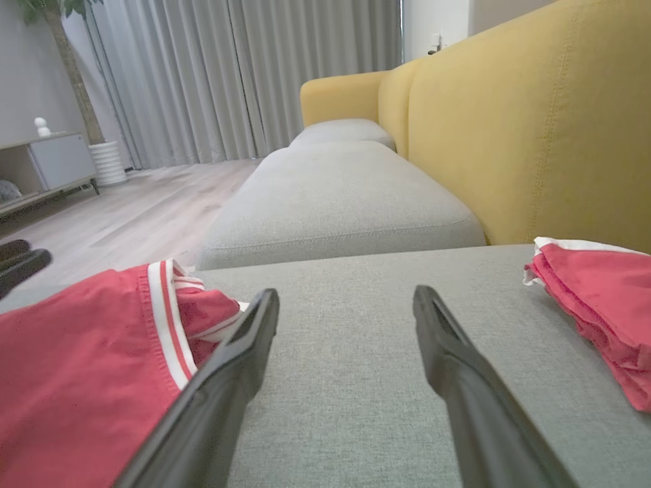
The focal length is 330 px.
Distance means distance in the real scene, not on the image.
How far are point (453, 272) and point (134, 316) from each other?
0.297m

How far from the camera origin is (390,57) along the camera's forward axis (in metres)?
3.296

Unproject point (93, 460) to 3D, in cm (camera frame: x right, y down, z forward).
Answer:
(-11.2, 10.5, 15.4)

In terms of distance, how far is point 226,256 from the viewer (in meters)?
0.607

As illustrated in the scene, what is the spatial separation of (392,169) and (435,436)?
811mm

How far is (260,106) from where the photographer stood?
3.500 metres

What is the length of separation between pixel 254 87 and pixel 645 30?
3.457 metres

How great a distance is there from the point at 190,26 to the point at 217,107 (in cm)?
71.5

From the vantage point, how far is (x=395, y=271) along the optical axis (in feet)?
1.208

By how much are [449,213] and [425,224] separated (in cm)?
6.6

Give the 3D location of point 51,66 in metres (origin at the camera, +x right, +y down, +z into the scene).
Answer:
(-2.241, -1.449, 2.845)

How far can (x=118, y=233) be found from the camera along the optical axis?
5.989 feet

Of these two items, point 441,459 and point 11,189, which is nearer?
point 441,459

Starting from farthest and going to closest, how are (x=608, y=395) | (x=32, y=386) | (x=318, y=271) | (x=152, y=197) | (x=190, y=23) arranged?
(x=190, y=23) → (x=152, y=197) → (x=318, y=271) → (x=608, y=395) → (x=32, y=386)

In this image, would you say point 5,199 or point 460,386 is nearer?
point 460,386

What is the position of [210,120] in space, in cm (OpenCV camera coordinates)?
(-117.1, -125.8, 356.6)

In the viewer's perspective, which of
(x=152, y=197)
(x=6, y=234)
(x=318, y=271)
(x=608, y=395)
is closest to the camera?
(x=608, y=395)

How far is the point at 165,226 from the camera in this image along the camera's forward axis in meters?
1.872

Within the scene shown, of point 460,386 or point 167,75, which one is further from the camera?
point 167,75

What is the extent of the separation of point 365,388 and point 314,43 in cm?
364.3

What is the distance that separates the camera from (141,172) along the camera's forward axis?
3584mm

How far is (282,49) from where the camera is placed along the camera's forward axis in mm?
3308

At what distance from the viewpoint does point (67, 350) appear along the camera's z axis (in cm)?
17.9
